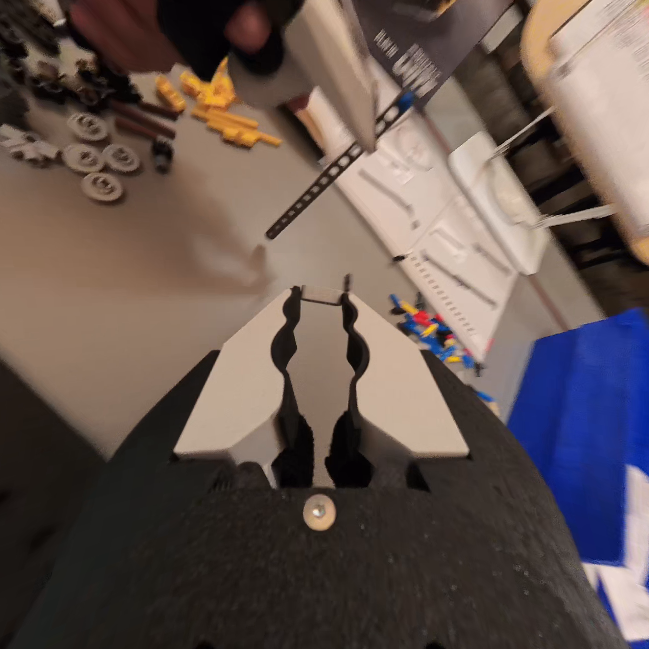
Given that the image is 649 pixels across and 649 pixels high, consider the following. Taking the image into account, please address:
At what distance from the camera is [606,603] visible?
24.4cm

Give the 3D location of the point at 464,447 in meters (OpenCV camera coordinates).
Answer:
(0.033, 0.029, 0.064)

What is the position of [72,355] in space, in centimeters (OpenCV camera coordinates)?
(-13.1, 1.6, 14.1)

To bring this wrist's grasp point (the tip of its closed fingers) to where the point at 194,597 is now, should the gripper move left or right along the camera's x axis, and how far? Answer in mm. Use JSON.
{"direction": "left", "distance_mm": 18}

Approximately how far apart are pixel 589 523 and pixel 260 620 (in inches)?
10.02

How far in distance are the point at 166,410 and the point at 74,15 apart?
18.2cm

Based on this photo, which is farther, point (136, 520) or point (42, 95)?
point (42, 95)

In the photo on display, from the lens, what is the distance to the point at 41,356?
0.444ft

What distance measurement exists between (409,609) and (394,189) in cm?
33.6

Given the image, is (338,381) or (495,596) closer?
(495,596)

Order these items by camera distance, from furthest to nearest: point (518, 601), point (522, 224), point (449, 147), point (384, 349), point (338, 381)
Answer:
point (522, 224)
point (449, 147)
point (338, 381)
point (384, 349)
point (518, 601)

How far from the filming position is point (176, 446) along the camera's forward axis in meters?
0.064

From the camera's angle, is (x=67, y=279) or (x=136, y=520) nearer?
(x=136, y=520)

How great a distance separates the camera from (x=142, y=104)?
191mm

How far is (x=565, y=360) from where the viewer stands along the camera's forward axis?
314mm

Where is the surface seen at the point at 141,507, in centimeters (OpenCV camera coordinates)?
(-3.6, 3.6, 5.4)

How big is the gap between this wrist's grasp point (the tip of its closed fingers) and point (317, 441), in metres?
0.107

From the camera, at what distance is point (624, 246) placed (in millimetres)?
1783

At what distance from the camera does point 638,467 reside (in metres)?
0.348

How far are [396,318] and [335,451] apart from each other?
0.133 m

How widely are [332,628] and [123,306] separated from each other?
0.578 ft

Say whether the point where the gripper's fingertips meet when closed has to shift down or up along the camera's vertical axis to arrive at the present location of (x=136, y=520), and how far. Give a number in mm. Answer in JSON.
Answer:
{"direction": "down", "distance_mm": 52}

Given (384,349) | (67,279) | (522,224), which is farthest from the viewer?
(522,224)

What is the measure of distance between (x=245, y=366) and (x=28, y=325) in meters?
0.133

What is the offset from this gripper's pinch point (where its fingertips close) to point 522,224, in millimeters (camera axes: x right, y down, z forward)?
(334, -153, 306)

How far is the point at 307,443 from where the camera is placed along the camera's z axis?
0.620ft

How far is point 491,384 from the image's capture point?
0.311 meters
